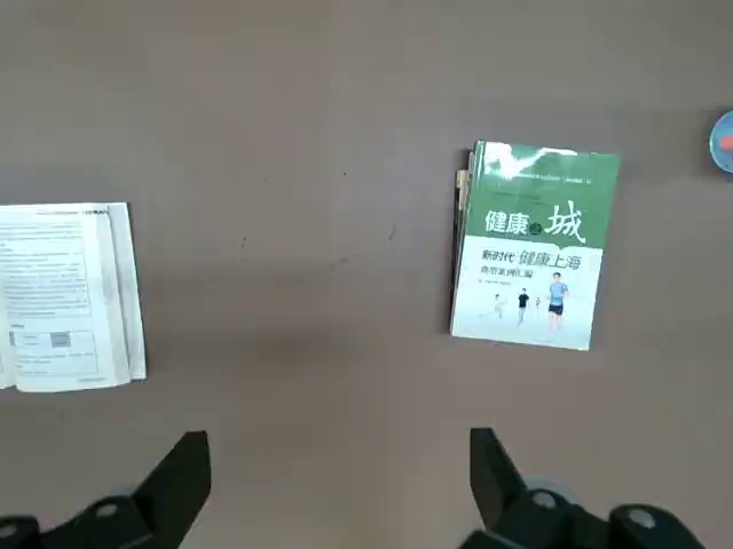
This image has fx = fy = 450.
Could you estimate how far point [625, 436] is from the camera (centimetres)? Tell me briefly.
Answer: The photo places point [625, 436] at a depth of 60.9 centimetres.
Determine whether point [2, 166] is located at a distance greater than 80 centimetres from the camera.
Answer: No.
Checking: how far is point [624, 248] from my camera right now (centimetres)? Tell me briefly.
Answer: Measured from the camera, point [624, 248] is 57.4 centimetres away.
Tell me the distance from the camera to point [110, 388]. Use centimetres. Tell me briefly.
Answer: Measured from the camera, point [110, 388] is 60.7 centimetres away.
